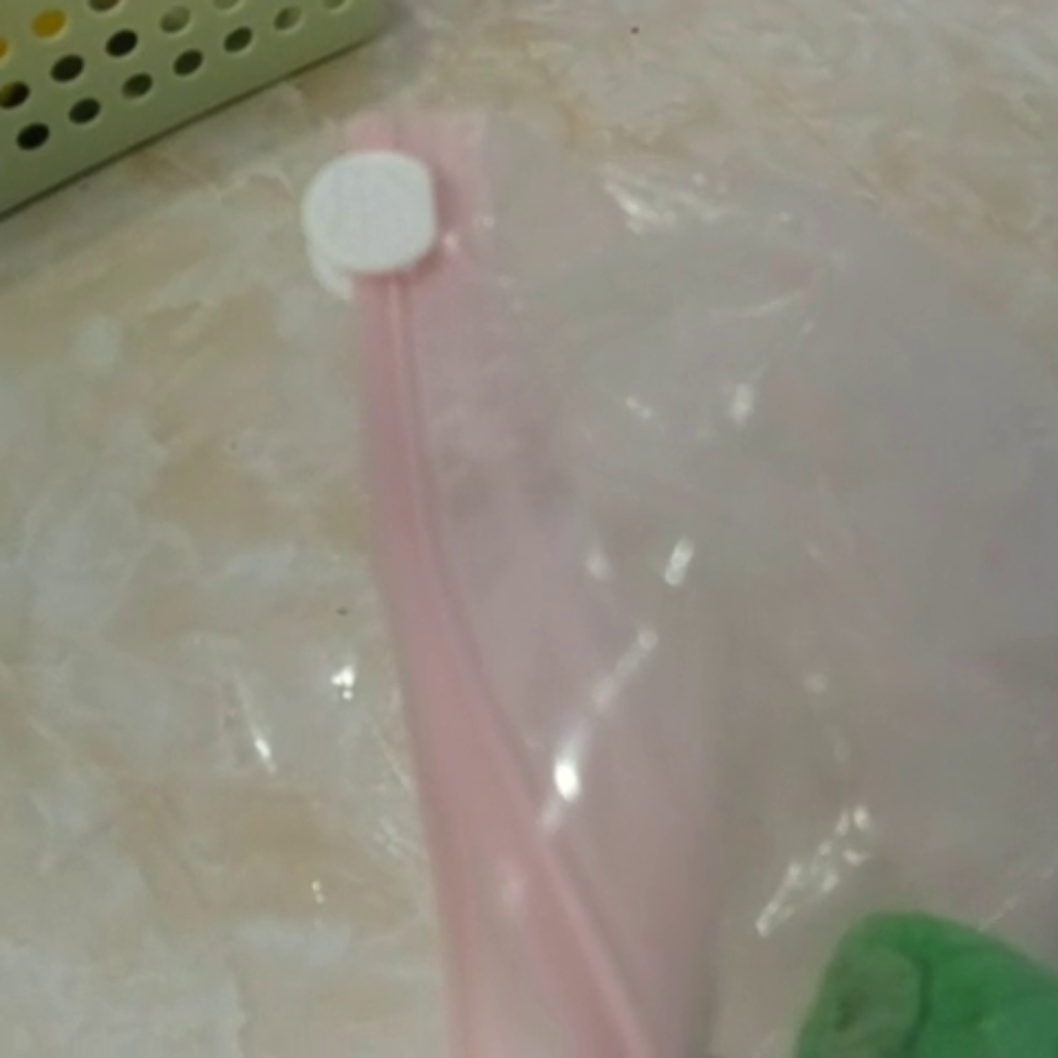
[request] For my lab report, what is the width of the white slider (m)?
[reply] 0.037
